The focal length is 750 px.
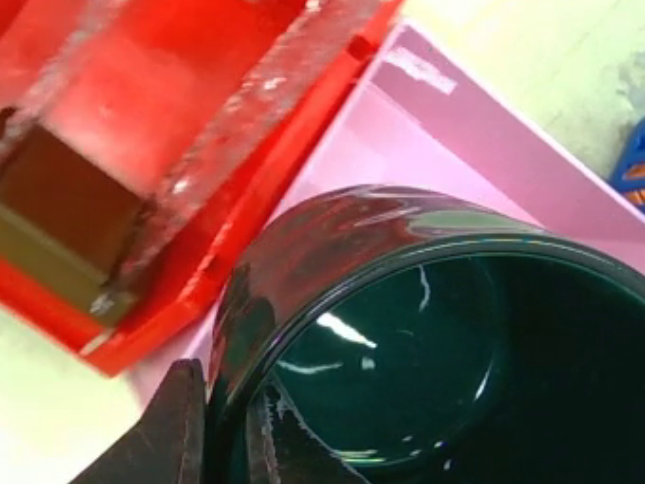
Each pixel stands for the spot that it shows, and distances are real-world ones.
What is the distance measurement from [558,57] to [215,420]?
32.2 cm

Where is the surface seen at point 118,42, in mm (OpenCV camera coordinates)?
(-83, -81, 301)

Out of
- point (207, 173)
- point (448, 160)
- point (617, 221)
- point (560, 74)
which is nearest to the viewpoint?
point (207, 173)

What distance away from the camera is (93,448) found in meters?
0.309

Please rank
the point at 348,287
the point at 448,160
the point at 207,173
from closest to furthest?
the point at 348,287, the point at 207,173, the point at 448,160

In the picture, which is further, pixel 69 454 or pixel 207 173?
pixel 69 454

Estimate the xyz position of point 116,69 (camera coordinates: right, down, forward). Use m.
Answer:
(-0.084, -0.070, 0.301)

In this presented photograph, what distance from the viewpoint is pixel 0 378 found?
0.293 metres

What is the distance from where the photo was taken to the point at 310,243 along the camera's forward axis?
145 millimetres

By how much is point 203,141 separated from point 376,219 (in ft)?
0.421

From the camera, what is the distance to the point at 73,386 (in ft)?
0.997

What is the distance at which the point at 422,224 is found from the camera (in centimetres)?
12.9

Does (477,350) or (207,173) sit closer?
(477,350)

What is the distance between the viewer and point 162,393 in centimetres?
11.6

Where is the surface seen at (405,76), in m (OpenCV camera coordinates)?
(0.033, -0.068, 0.318)

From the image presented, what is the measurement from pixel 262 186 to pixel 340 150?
0.322 feet

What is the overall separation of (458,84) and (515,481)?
0.168m

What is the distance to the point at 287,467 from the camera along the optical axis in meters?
0.089

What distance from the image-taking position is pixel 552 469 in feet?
0.543

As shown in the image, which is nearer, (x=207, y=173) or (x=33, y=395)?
(x=207, y=173)

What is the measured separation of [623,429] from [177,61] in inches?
8.95

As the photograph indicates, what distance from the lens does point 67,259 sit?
0.796ft

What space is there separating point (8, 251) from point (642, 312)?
0.635 ft
